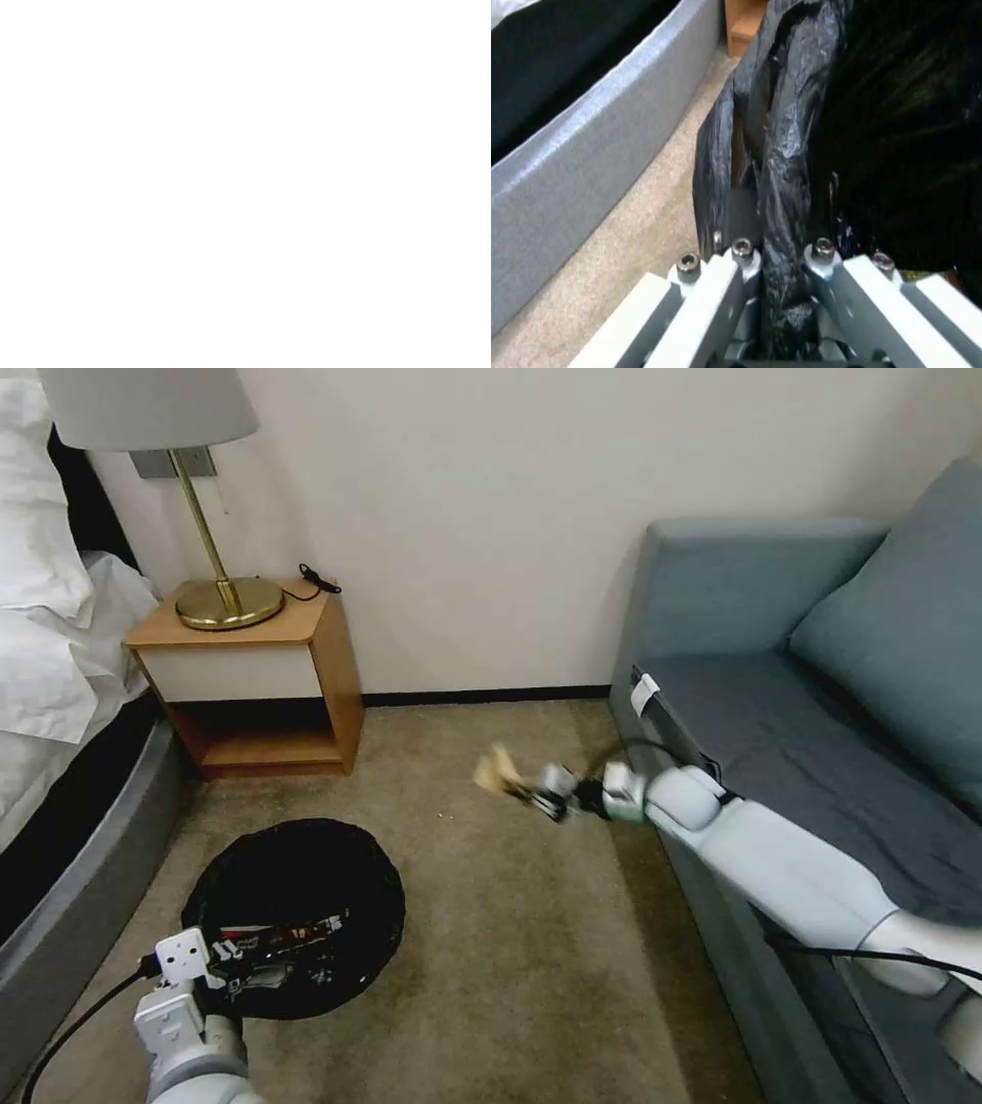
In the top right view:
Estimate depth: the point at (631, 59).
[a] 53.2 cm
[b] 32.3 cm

a

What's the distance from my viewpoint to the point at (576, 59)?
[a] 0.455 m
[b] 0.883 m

a

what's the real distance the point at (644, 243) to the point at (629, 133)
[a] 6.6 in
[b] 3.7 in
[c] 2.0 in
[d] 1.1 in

a

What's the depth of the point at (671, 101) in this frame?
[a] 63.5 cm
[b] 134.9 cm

a

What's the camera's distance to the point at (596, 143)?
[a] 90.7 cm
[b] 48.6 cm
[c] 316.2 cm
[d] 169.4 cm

b

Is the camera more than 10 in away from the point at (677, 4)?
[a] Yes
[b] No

a

